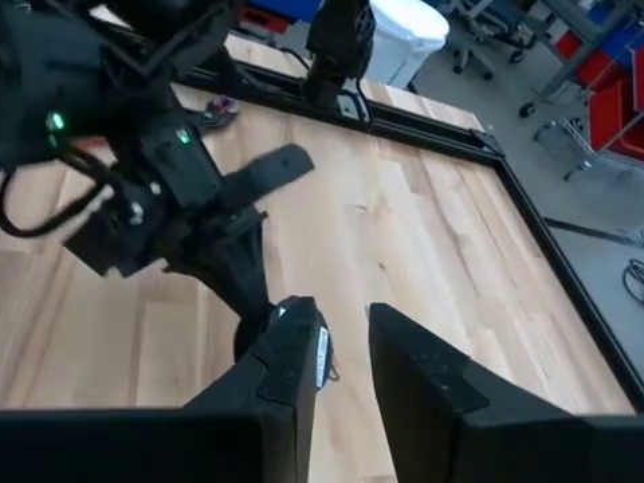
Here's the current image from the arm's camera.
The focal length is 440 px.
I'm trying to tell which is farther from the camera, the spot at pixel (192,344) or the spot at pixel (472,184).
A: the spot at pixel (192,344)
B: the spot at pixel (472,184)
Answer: B
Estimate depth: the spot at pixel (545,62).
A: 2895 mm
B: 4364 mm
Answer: B
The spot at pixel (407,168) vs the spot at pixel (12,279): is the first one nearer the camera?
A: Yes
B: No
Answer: B
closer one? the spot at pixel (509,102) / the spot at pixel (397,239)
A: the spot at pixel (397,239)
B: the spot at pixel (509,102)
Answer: A
